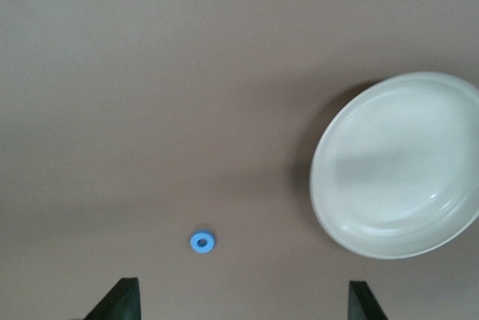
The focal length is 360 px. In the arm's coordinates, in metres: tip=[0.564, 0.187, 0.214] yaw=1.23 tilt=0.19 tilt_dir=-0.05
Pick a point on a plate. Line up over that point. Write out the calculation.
Plate: pixel (408, 161)
Spot straight below the gripper: (246, 155)
Offset right in the image ≈ 0.168 m
Offset up in the image ≈ -0.011 m
Image right, in the arm's axes = (cos(yaw), sin(yaw)) = (cos(1.23), sin(1.23)) = (0.334, 0.942)
Image up, in the arm's axes = (-sin(yaw), cos(yaw)) = (-0.942, 0.334)
Move = offset right * image right + offset up * image up = 0.168 * (0.334, 0.942) + (-0.011) * (-0.942, 0.334) = (0.066, 0.155) m
Goal = tip + move = (0.564, 0.187) + (0.066, 0.155) = (0.630, 0.342) m
Length of the move = sqrt(0.066^2 + 0.155^2) = 0.168 m
Lined up already (within 0.02 m)? 0.168 >= 0.02, so no
